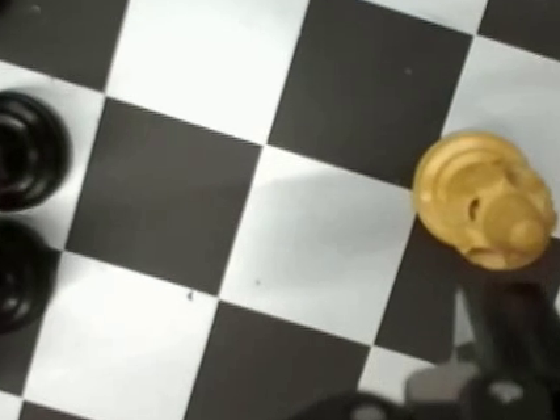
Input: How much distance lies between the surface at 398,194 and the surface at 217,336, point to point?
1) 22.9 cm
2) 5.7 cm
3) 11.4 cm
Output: 2) 5.7 cm
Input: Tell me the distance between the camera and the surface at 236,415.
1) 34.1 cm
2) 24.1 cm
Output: 2) 24.1 cm
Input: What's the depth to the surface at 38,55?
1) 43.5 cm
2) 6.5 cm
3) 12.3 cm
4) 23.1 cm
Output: 4) 23.1 cm
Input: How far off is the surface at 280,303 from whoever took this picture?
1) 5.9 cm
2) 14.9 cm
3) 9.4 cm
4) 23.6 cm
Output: 4) 23.6 cm
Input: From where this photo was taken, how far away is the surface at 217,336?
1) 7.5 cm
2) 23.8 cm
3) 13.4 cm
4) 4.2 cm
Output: 2) 23.8 cm
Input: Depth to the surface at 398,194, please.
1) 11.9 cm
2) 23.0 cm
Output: 2) 23.0 cm
